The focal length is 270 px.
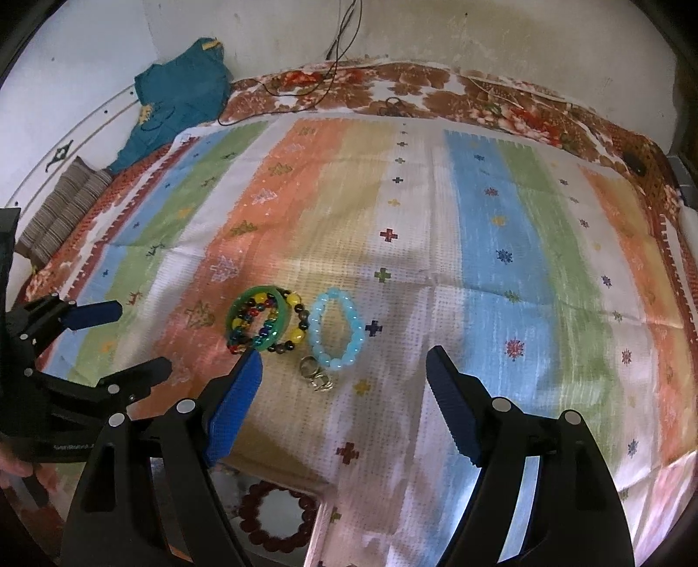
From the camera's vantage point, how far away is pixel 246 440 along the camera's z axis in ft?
0.61

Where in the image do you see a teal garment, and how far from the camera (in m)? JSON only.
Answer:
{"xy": [179, 100], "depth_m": 0.554}

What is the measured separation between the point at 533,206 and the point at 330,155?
1.051ft

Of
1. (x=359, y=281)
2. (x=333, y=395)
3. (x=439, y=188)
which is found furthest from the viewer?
(x=439, y=188)

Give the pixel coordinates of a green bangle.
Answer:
[284,321]

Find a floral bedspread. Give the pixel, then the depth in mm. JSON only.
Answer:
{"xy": [393, 92], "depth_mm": 523}

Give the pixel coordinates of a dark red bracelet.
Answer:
(277, 517)

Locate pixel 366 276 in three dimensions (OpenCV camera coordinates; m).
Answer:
(0.017, -0.010, 0.262)

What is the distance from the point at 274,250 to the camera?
295 mm

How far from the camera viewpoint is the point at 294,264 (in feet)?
0.92

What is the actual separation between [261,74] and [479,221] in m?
0.87

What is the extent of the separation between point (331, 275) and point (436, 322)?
0.11 meters

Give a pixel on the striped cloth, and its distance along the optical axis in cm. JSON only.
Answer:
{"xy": [502, 262], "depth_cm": 25.9}

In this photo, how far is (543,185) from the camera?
0.34 metres

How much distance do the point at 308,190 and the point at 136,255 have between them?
0.28 meters

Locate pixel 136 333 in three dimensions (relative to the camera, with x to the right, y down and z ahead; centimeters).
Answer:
(-24.9, 5.5, 23.9)

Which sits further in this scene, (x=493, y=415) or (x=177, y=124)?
(x=177, y=124)

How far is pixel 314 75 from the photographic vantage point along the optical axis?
0.59 metres

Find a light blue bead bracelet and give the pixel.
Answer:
(336,332)

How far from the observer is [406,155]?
37.9 centimetres

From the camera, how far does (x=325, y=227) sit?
0.30 metres

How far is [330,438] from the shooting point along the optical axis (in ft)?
0.62

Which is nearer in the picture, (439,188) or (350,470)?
(350,470)
